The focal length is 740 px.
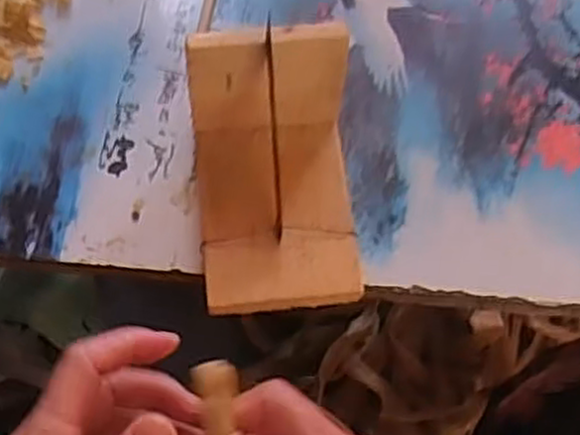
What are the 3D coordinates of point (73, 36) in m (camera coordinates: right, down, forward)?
(-0.122, -0.101, 0.424)

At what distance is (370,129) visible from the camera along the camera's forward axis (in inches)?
15.98

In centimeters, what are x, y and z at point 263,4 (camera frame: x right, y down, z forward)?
(-1.6, -12.0, 44.4)

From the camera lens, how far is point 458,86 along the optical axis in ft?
1.39

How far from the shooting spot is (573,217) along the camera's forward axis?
0.39 meters

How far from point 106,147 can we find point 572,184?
242 mm

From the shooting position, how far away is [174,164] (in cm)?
38.8

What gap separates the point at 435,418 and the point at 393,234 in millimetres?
400

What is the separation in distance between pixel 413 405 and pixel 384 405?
0.095 feet

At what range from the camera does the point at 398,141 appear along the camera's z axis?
40.3cm

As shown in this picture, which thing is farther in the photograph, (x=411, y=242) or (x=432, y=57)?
(x=432, y=57)

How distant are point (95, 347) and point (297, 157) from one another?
14.7 cm

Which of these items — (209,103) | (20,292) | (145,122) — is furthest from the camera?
(20,292)

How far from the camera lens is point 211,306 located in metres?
0.34

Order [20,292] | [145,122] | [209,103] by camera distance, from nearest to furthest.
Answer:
[209,103] < [145,122] < [20,292]

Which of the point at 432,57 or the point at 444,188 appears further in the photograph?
the point at 432,57

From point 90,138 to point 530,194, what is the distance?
229 millimetres

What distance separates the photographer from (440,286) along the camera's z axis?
1.195 ft

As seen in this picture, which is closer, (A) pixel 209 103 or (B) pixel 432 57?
(A) pixel 209 103

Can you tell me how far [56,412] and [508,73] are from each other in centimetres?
30.3

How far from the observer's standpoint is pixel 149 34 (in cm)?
42.9

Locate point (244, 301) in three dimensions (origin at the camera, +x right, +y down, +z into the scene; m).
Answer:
(-0.021, 0.039, 0.340)

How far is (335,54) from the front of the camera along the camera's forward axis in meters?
0.36
